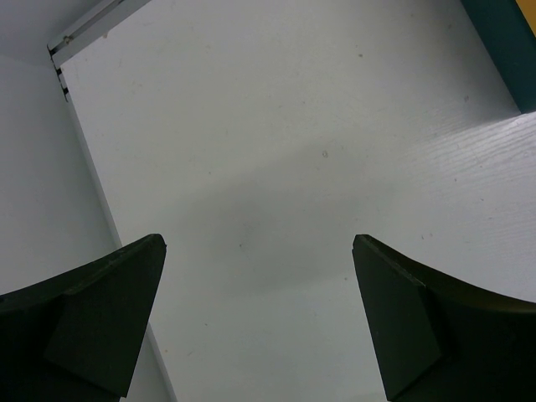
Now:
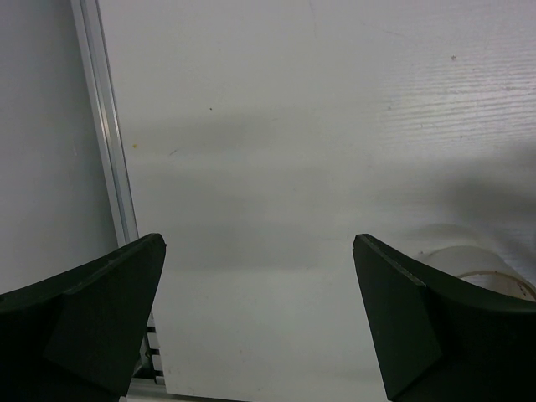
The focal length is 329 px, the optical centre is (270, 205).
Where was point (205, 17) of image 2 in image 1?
[190, 270]
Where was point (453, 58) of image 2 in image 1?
[346, 280]
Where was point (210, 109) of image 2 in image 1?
[205, 324]
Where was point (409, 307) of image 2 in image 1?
on the gripper
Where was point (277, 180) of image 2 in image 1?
[258, 368]
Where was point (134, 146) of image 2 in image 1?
[166, 350]
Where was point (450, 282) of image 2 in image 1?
on the gripper
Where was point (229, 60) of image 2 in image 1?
[210, 294]
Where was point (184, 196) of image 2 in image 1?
[203, 381]
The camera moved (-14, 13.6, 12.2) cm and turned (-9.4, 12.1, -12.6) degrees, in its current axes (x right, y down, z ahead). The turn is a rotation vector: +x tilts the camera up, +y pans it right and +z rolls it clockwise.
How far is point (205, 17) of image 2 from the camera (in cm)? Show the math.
In image 1: (190, 270)
Lens distortion: small
Without the rotation = (190, 270) rotated by (9.4, -12.1, 12.6) degrees = (106, 190)
Shift in y = 190 - 17 = 173 px
Pixels from centre = 190 - 205 = -15 px
Depth = (focal length · move down - pixels from centre · move ahead) / shift = (329 · 13.6 - (-15) · 12.2) / 173 = (4474.4 - (-183)) / 173 = 4657.4 / 173 = 26.9 cm
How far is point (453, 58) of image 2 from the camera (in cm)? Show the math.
In image 1: (346, 280)
Lens distortion: small
Without the rotation = (346, 280) rotated by (9.4, -12.1, 12.6) degrees = (263, 231)
Shift in x = 263 - 453 = -190 px
Pixels from centre = 263 - 270 = -7 px
Depth = (focal length · move right - pixels from centre · move ahead) / shift = (329 · (-14) - (-7) · 12.2) / (-190) = (-4606 - (-85.4)) / (-190) = -4520.6 / (-190) = 23.8 cm
